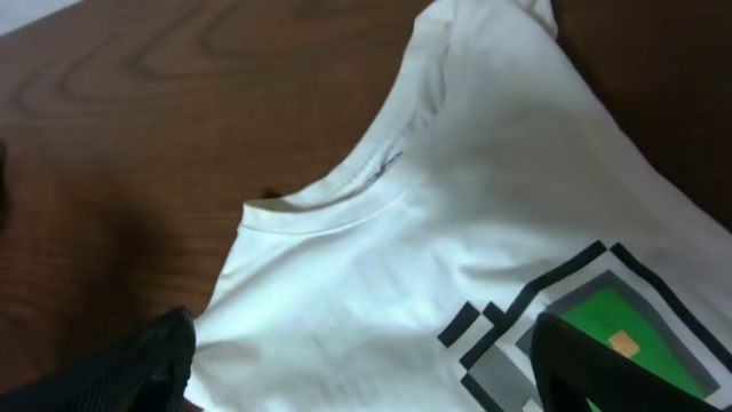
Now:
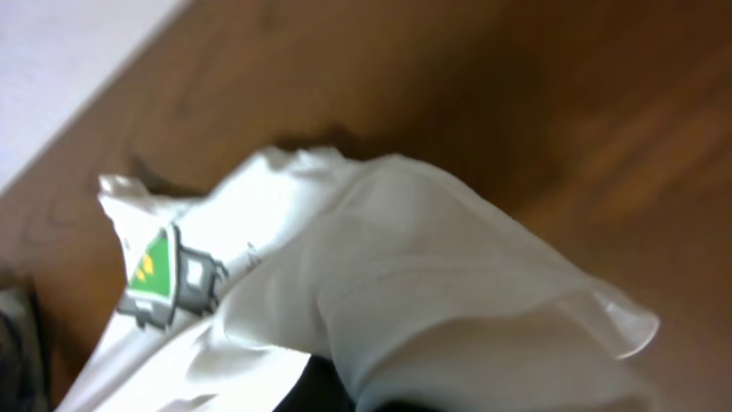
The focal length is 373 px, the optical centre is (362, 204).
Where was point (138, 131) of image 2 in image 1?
[237, 16]
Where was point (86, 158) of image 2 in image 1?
[144, 28]
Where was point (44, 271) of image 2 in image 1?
[25, 146]
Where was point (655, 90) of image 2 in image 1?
out of view
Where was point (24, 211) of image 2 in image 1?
[29, 64]
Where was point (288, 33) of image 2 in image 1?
out of view
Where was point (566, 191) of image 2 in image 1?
out of view
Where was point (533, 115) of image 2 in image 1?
out of view
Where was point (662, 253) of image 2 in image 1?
out of view
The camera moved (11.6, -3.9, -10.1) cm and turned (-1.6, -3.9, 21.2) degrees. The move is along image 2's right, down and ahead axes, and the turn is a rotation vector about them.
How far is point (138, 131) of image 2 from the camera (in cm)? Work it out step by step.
Same point in image 1: (237, 16)
Lens distortion: small
Corrected for the turn = (237, 16) rotated by (1.6, 3.9, -21.2) degrees = (203, 61)
Parallax in y = 61 - 131 = -70 px
Pixels from centre = 61 - 204 = -143 px
Depth = (focal length × move down - pixels from centre × move ahead) / parallax = (373 × (-3.9) - (-143) × (-10.1)) / (-70) = (-1454.7 - 1444.3) / (-70) = -2899 / (-70) = 41.4 cm
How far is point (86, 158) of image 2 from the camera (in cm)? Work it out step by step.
Same point in image 1: (144, 28)
Lens distortion: small
Corrected for the turn = (144, 28) rotated by (1.6, 3.9, -21.2) degrees = (126, 107)
Parallax in y = 107 - 158 = -51 px
Pixels from centre = 107 - 204 = -97 px
Depth = (focal length × move down - pixels from centre × move ahead) / parallax = (373 × (-3.9) - (-97) × (-10.1)) / (-51) = (-1454.7 - 979.7) / (-51) = -2434.4 / (-51) = 47.7 cm
